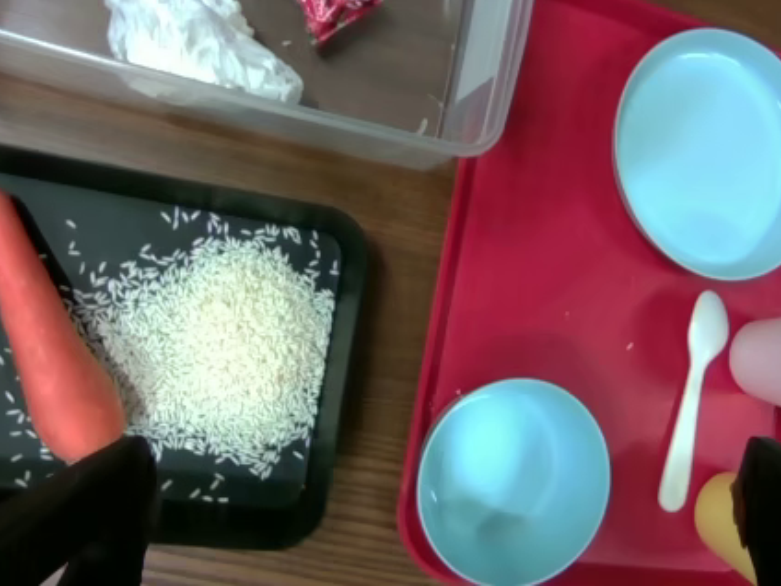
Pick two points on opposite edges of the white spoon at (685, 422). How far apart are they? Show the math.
Physical size ≈ 15.6 cm
Edges: (664, 508), (717, 295)
Apparent size = √((717 − 664)² + (508 − 295)²) = 219 px
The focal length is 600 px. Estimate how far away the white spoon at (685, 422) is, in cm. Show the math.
Depth = focal length × physical size ÷ apparent size = 600 × 15.6 ÷ 219 = 42.7 cm
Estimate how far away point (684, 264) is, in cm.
41.9
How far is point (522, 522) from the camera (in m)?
0.38
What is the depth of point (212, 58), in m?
0.31
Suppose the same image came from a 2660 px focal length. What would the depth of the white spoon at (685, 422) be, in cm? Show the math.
Depth = focal length × physical size ÷ apparent size = 2660 × 15.6 ÷ 219 = 189.5 cm
